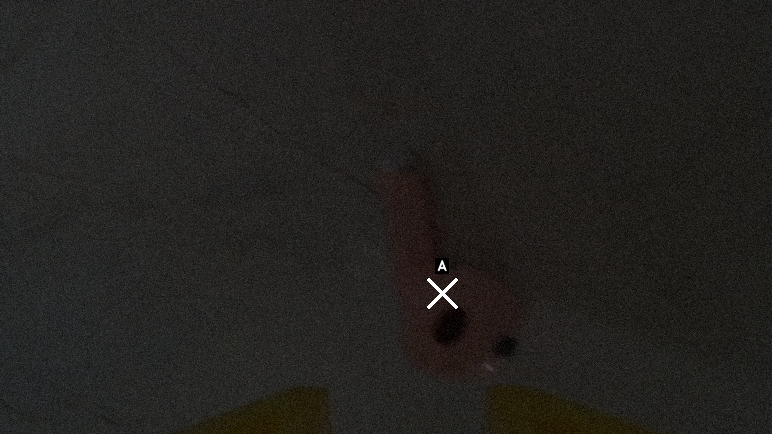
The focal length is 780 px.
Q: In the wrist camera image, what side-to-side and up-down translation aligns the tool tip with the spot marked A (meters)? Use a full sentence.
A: Aiming the tool tip at the spot marked A without moving forward requires 0.005 m to the right and 0.004 m up.
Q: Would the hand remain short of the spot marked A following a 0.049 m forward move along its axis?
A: Nope
